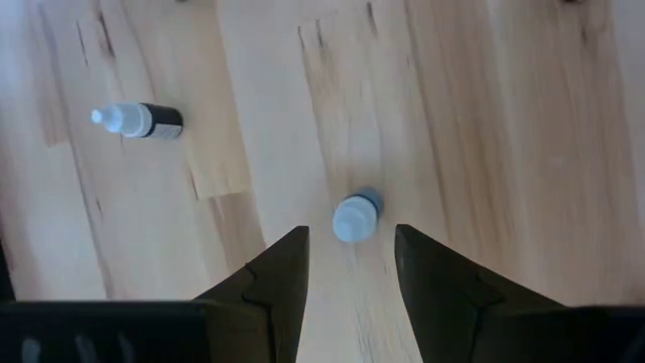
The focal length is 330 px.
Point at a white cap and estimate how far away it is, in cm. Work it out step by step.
Position in the image: (355, 216)
Opposite edges: (355, 196), (355, 241)
Size in pixels = 241 − 196 = 45 px
Physical size ≈ 1.9 cm
Depth = focal length × physical size ÷ size in pixels = 330 × 1.9 ÷ 45 = 13.9 cm
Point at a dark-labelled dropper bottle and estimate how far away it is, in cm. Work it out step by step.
Position in the image: (138, 120)
Opposite edges: (91, 119), (182, 121)
Size in pixels = √((182 − 91)² + (121 − 119)²) = 91 px
Physical size ≈ 4.7 cm
Depth = focal length × physical size ÷ size in pixels = 330 × 4.7 ÷ 91 = 17.0 cm
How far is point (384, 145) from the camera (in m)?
0.161
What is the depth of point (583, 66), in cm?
13.6
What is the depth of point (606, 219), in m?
0.139
